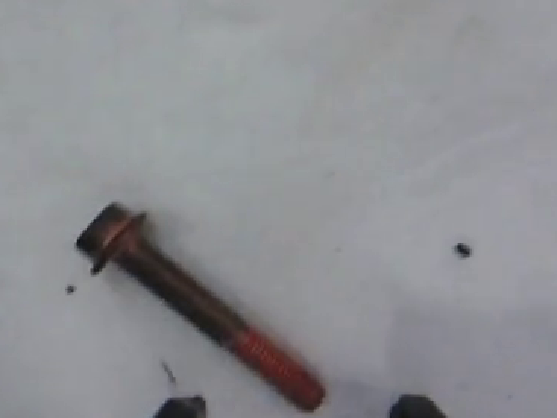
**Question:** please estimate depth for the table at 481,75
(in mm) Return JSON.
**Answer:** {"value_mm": 188}

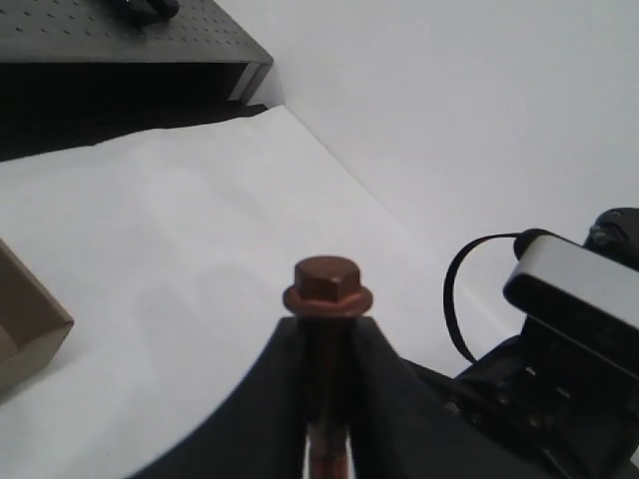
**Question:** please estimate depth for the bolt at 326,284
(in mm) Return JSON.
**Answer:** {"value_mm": 103}

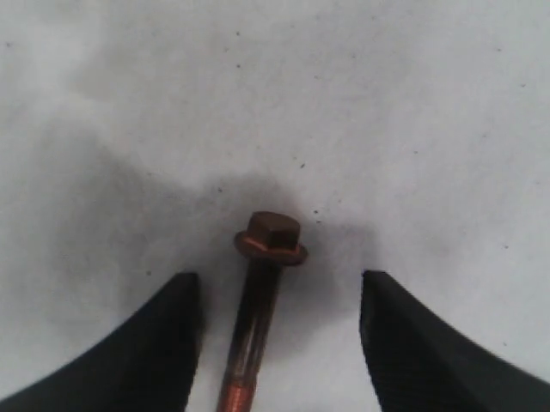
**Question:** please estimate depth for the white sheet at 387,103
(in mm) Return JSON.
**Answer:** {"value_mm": 132}

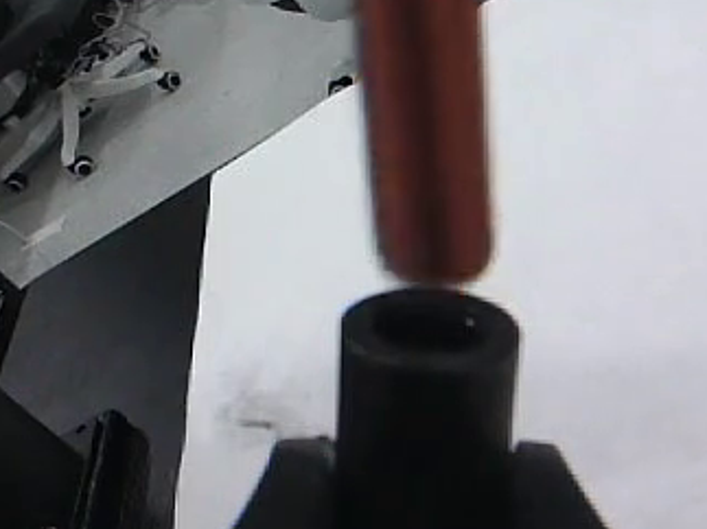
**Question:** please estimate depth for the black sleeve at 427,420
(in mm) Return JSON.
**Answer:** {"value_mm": 101}

